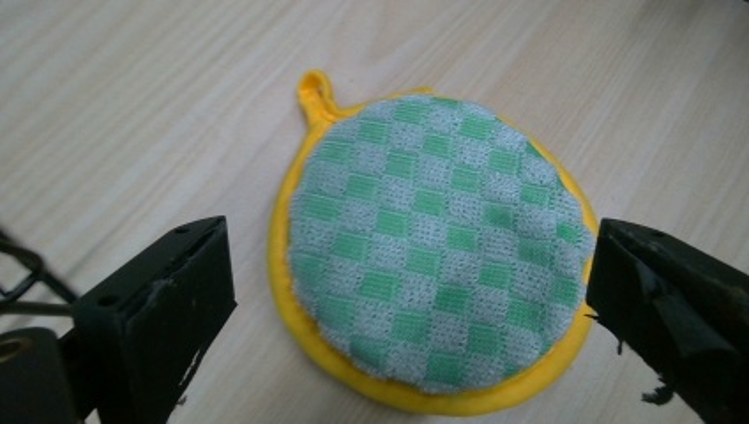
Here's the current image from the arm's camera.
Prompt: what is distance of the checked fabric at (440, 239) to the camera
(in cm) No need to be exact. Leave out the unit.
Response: 13

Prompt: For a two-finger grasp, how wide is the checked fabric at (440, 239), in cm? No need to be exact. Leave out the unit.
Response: 10

